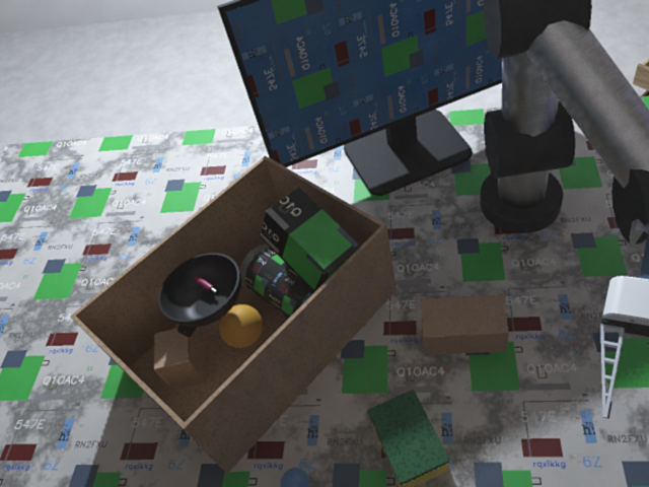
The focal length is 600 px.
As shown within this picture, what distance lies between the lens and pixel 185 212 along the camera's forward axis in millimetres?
1191

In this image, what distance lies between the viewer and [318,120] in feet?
3.439

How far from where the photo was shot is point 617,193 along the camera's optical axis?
812 mm

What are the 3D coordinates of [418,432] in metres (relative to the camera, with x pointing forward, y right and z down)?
(0.799, 0.126, 0.253)

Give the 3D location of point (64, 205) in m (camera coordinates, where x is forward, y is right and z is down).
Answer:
(1.264, -0.528, -0.078)

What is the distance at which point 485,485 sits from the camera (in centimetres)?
77.9

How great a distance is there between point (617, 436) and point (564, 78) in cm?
48.3

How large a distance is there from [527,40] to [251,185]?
47.9 centimetres

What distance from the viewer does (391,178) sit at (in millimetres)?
1137

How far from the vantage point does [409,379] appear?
0.890 m

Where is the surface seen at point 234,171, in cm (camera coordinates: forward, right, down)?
(123.8, -18.2, -14.6)

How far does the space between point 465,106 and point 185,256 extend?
5.383ft

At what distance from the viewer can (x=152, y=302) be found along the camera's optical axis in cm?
96.0

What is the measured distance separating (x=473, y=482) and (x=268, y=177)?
0.568m

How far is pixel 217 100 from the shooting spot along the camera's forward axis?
2.591 metres

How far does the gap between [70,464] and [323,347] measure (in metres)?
0.408

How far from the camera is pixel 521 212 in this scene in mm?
1000

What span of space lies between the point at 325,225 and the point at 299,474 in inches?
13.20
